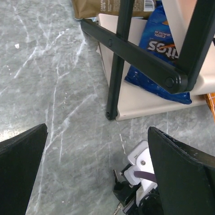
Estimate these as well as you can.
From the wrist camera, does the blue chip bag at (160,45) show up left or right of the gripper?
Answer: The blue chip bag at (160,45)? right.
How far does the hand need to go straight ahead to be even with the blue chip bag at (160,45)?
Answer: Estimated 30 cm.
